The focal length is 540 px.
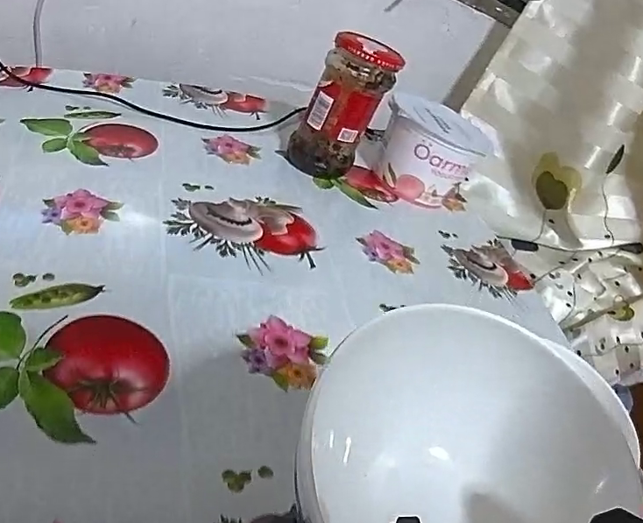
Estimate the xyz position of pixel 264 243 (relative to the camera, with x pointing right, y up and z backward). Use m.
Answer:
(-0.042, 0.013, -0.394)

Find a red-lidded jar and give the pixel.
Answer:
[344, 102]

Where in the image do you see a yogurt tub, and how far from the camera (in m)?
(436, 152), 0.512 m

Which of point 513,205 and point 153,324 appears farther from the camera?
point 513,205

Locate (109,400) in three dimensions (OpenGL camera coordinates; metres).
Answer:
(-0.105, -0.064, -0.245)

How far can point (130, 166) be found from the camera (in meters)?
0.416

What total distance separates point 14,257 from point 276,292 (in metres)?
0.172

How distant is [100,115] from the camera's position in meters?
0.471

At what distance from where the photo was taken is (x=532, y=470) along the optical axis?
162mm

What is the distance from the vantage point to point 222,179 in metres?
0.450

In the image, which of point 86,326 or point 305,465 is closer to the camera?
point 305,465

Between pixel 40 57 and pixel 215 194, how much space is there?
33.9 cm

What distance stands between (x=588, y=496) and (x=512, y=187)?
0.571 m

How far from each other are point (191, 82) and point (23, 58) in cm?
21.0

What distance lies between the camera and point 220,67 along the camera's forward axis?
622 millimetres

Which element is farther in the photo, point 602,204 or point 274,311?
point 602,204

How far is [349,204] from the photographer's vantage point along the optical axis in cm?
49.4

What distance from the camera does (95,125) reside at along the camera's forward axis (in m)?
0.455

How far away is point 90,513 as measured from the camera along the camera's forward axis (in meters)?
0.196
